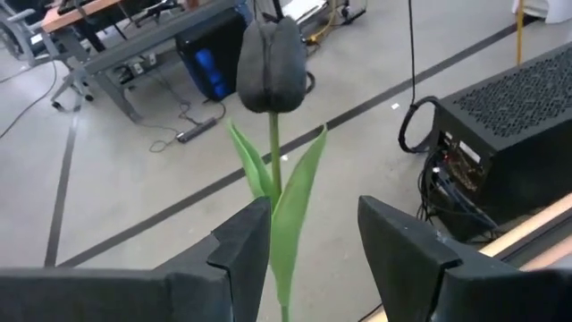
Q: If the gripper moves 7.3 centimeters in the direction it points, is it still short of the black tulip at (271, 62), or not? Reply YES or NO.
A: NO
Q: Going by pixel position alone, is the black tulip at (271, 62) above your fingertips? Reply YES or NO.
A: YES.
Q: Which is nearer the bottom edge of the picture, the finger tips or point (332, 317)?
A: Point (332, 317) is closer to the bottom edge than the finger tips.
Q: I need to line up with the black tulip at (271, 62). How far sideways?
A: About 1.8 centimeters left, I think.
